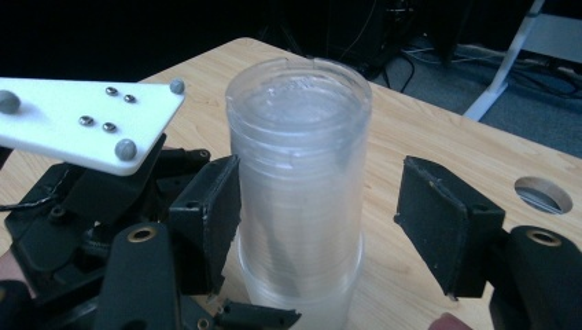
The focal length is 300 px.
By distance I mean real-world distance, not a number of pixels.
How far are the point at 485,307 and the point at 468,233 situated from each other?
0.712 feet

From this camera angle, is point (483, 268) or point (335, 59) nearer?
point (483, 268)

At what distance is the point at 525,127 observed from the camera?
133.2 cm

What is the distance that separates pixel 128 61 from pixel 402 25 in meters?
1.450

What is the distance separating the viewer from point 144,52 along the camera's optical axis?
1144 millimetres

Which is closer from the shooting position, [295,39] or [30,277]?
[30,277]

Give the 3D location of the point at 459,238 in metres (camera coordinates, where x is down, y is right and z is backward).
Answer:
(0.018, 0.040, -0.070)

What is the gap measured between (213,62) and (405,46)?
1716 millimetres

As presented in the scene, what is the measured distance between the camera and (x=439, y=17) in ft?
5.370

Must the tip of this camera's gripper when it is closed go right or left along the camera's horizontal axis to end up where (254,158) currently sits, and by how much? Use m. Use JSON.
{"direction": "left", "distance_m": 0.021}

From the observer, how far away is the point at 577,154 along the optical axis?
3.947 ft

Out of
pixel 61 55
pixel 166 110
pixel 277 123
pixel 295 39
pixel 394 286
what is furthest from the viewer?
pixel 295 39

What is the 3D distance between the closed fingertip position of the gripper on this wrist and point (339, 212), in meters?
0.016

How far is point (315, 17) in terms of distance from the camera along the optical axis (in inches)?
59.98

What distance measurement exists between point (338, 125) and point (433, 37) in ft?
6.405

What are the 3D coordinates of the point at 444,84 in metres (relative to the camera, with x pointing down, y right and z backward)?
(-0.435, 0.839, -1.622)

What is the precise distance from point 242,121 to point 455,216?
69 millimetres

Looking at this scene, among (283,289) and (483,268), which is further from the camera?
(283,289)

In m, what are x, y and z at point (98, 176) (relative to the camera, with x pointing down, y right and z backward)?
(0.004, -0.069, -0.107)

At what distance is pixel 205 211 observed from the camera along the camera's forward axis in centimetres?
6.7

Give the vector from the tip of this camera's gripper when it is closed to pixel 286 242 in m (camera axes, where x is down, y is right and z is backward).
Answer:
(0.025, -0.011, -0.008)

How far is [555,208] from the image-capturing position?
1.010ft

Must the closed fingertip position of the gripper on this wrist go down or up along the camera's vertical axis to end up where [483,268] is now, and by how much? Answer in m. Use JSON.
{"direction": "down", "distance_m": 0.018}

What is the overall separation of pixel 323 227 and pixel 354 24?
1518mm

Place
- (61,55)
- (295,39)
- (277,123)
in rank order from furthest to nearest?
1. (295,39)
2. (61,55)
3. (277,123)

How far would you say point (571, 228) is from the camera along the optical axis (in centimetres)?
27.6

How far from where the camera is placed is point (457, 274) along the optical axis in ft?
0.238
